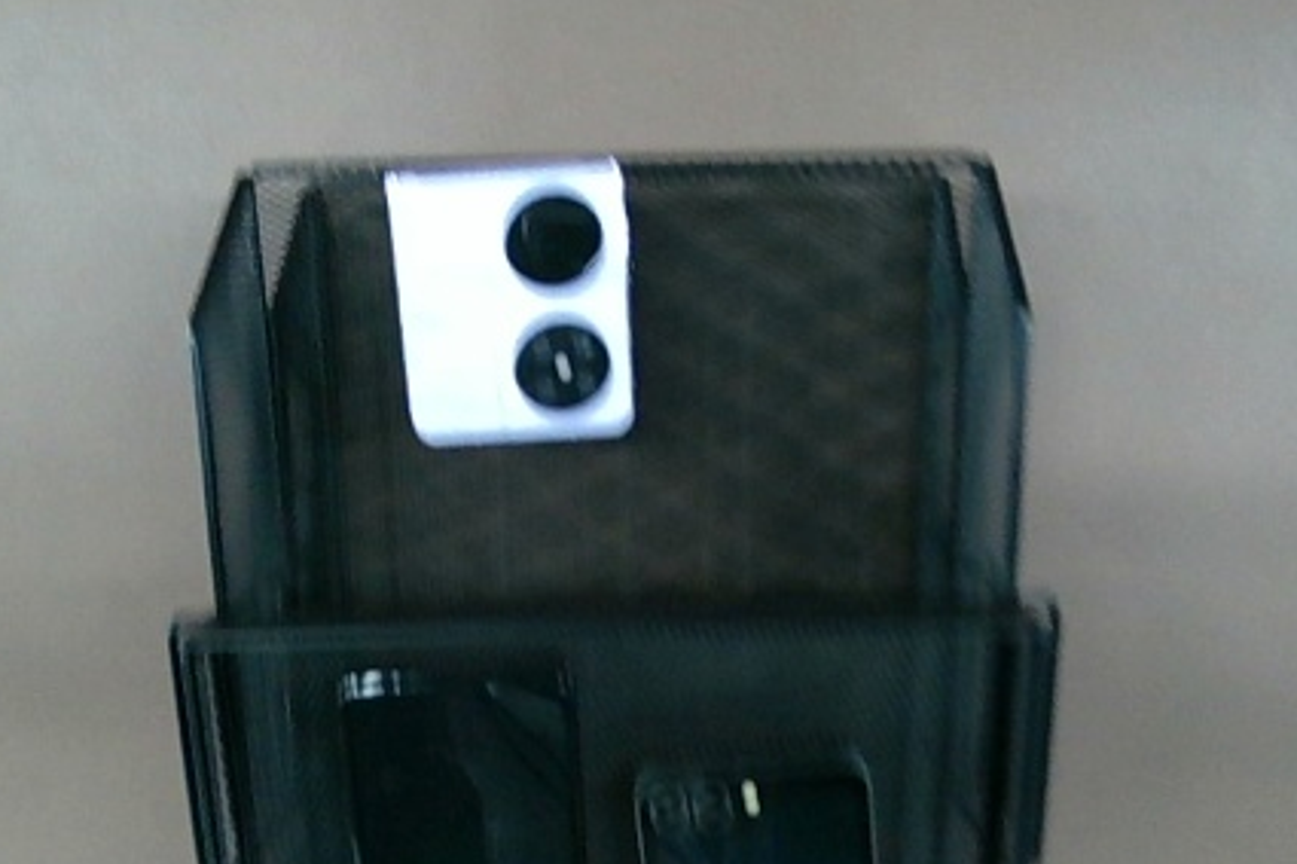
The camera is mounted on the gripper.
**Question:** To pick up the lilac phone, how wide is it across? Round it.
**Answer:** ~7cm

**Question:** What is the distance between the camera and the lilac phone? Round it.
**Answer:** ~37cm

